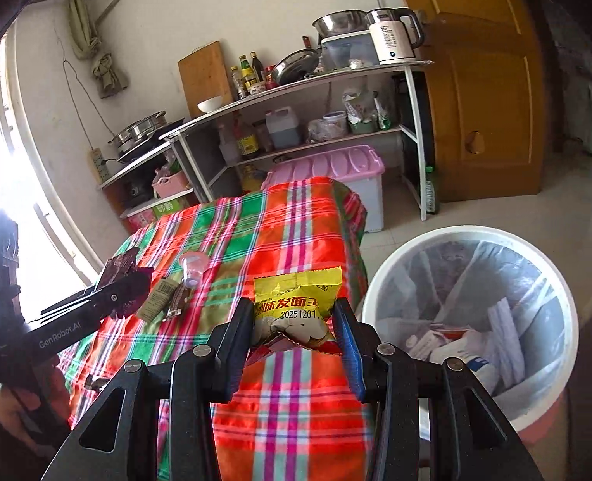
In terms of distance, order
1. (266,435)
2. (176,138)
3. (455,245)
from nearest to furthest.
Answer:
(266,435), (455,245), (176,138)

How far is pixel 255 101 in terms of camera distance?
0.850 metres

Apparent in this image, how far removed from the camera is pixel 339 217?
1.181 ft

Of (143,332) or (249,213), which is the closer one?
(143,332)

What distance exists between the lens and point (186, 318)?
264mm

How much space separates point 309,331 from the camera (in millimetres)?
95

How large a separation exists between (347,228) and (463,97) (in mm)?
981

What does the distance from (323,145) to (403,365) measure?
4.019ft

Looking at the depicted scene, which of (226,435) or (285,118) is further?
(285,118)

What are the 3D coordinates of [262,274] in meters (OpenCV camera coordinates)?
(-0.040, 0.042, 0.286)

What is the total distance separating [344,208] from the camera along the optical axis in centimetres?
44.2

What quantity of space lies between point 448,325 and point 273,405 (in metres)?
0.274

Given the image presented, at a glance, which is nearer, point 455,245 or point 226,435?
point 226,435

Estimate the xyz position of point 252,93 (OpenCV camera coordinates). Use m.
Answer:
(-0.210, -0.737, 1.016)

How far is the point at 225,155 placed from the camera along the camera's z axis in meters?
1.216

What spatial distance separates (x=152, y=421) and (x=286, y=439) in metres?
0.129

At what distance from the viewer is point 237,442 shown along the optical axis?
5.30 inches

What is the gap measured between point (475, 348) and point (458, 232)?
145mm

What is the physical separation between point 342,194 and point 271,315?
0.417 meters

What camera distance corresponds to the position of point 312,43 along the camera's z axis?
0.934 m

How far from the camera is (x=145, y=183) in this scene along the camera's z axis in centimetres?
119.2

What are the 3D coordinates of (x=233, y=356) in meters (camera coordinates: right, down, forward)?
(-0.022, 0.041, 0.076)

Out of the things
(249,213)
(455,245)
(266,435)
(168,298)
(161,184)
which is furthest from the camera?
(161,184)
